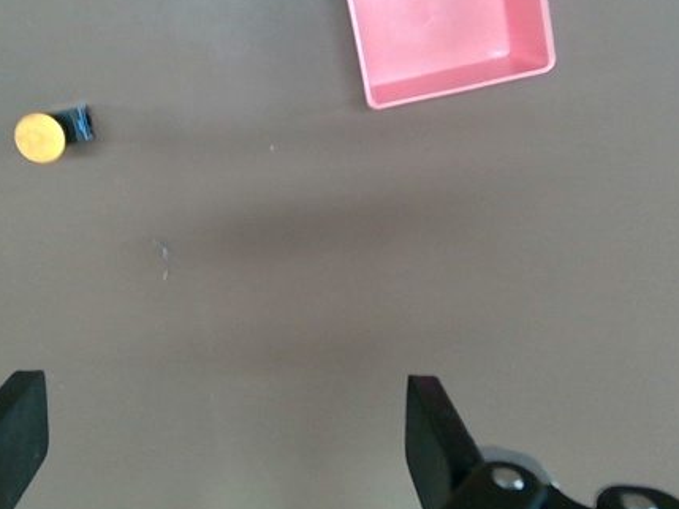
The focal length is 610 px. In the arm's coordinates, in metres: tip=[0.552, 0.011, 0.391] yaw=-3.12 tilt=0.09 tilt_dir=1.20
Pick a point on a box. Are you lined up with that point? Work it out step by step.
Box: at (450, 13)
Going straight down, the gripper lands at: (272, 146)
Error right in the image ≈ 0.153 m
Error up in the image ≈ 0.115 m
Image right, in the arm's axes = (cos(yaw), sin(yaw)) = (cos(-3.12), sin(-3.12)) = (-1.000, -0.022)
Image up, in the arm's axes = (-sin(yaw), cos(yaw)) = (0.022, -1.000)
Move = error right × image right + error up × image up = 0.153 × (-1.000, -0.022) + 0.115 × (0.022, -1.000) = (-0.150, -0.118) m
Target = tip + move = (0.552, 0.011) + (-0.150, -0.118) = (0.402, -0.107) m
Distance to move = √((-0.150)² + (-0.118)²) = 0.191 m
Lined up (within 0.02 m)? 0.191 ≥ 0.02, so no
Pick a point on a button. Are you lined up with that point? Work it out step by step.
Button: at (40, 133)
Going straight down, the gripper lands at: (272, 146)
Error right in the image ≈ -0.178 m
Error up in the image ≈ 0.025 m
Image right, in the arm's axes = (cos(yaw), sin(yaw)) = (cos(-3.12), sin(-3.12)) = (-1.000, -0.022)
Image up, in the arm's axes = (-sin(yaw), cos(yaw)) = (0.022, -1.000)
Move = error right × image right + error up × image up = -0.178 × (-1.000, -0.022) + 0.025 × (0.022, -1.000) = (0.179, -0.021) m
Target = tip + move = (0.552, 0.011) + (0.179, -0.021) = (0.731, -0.010) m
Distance to move = √(0.179² + (-0.021)²) = 0.180 m
Lined up (within 0.02 m)? 0.180 ≥ 0.02, so no
